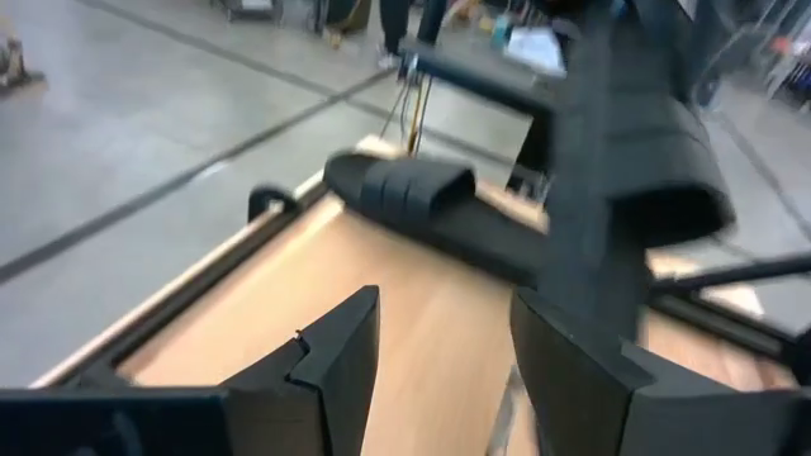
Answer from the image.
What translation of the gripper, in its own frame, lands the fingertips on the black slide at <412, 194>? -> 0.9 cm to the left, then 3.8 cm down, then 25.6 cm forward.
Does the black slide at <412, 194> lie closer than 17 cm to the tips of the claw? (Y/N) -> N.
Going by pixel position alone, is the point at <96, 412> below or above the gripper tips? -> Below.
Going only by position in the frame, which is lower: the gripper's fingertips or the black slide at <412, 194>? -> The gripper's fingertips.
